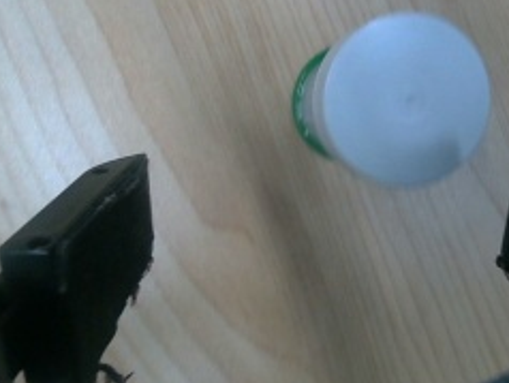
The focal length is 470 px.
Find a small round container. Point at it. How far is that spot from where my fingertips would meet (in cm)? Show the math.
Where the fingertips would meet: pixel (318, 198), depth ~ 11.2 cm
Small round container: pixel (390, 97), depth ~ 10.2 cm
Ahead = object depth - fingertip depth = 10.2 - 11.2 = -1.0 cm
Right of the fingertips ~ 1.5 cm
Down from the fingertips ~ -2.3 cm
Total distance = sqrt(ahead**2 + right**2 + down**2) = sqrt((-1.0)**2 + 1.5**2 + (-2.3)**2) = 2.9 cm
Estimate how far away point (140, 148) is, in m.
0.150
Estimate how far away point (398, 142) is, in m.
0.102
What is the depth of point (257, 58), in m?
0.152
